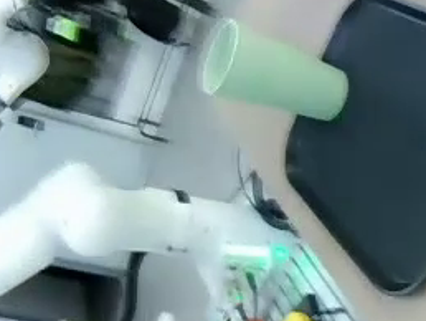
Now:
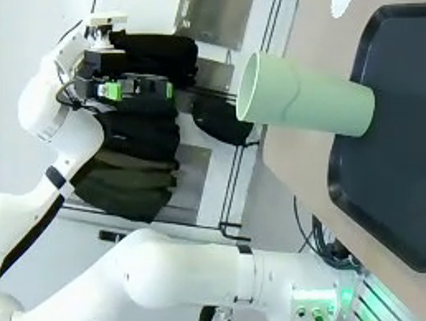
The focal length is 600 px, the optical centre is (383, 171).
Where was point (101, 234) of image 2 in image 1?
[19, 119]
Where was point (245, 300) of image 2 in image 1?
[178, 249]
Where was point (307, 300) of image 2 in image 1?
[241, 255]
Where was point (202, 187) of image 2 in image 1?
[125, 80]
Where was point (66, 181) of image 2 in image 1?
[7, 106]
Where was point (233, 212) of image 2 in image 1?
[154, 110]
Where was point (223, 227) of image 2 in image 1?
[142, 124]
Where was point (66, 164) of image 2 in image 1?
[8, 88]
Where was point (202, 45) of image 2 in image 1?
out of view
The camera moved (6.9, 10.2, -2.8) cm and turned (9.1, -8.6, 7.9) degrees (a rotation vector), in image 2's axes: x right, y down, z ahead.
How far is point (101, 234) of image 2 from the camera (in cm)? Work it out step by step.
In image 1: (19, 119)
Lens distortion: too large to triangulate
Estimated depth ≈ 414.0 cm
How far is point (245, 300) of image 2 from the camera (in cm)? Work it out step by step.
In image 1: (178, 249)
Lens distortion: too large to triangulate
Estimated depth ≈ 101.7 cm
